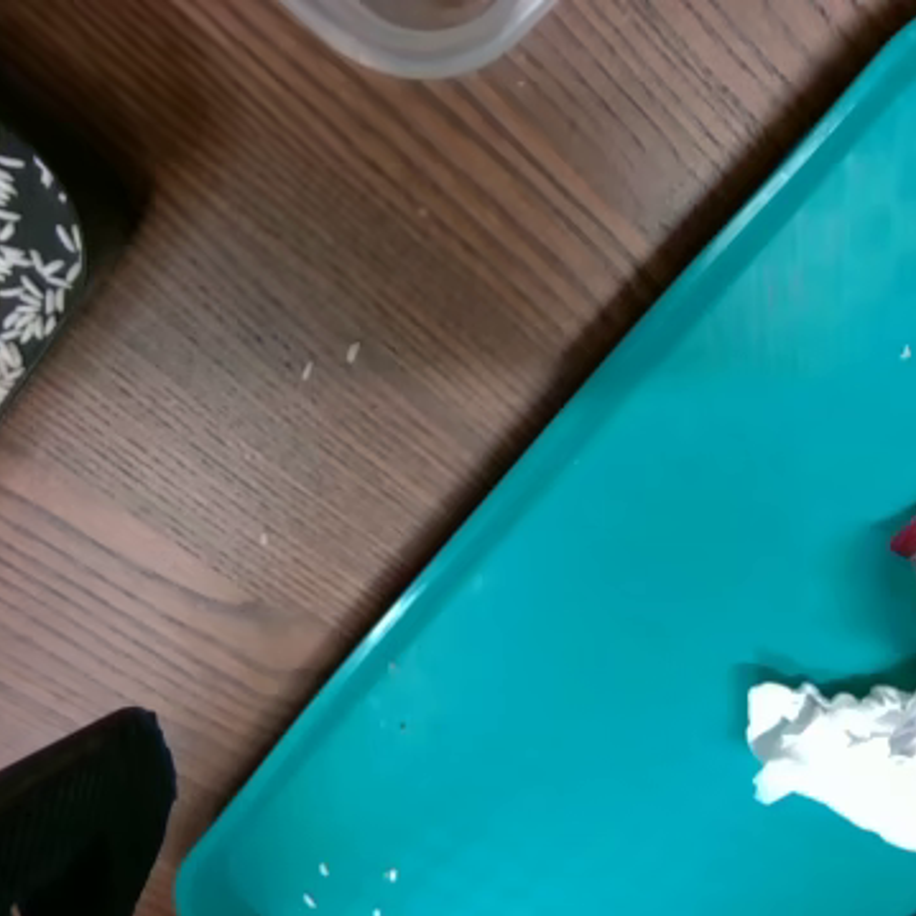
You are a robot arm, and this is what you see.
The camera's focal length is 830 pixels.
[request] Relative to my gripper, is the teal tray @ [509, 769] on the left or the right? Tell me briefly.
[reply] left
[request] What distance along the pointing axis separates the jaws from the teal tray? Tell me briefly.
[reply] 14.4 centimetres ahead.
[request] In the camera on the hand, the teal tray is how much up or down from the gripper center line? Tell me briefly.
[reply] You need 15.4 centimetres down.
